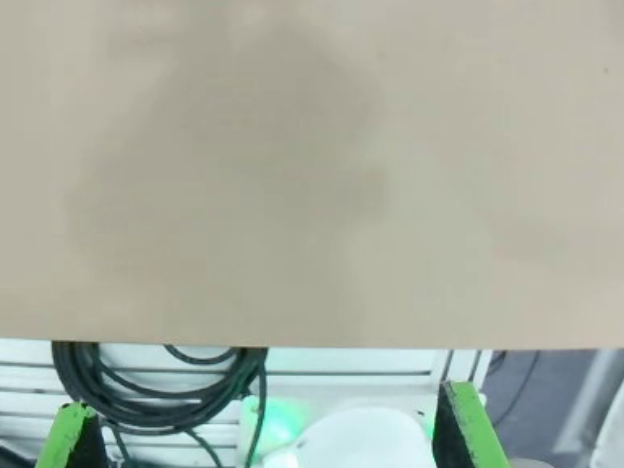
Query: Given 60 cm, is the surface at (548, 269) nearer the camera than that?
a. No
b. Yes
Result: b. Yes
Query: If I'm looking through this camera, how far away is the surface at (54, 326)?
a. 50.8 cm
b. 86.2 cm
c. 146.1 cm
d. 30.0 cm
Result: d. 30.0 cm
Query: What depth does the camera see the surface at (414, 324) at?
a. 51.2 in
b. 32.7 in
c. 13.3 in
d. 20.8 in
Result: c. 13.3 in
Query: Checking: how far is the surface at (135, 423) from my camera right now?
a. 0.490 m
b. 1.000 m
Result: a. 0.490 m
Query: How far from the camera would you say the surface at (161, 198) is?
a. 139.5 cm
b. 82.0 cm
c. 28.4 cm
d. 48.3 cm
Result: c. 28.4 cm
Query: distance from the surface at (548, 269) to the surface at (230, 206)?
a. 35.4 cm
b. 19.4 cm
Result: b. 19.4 cm
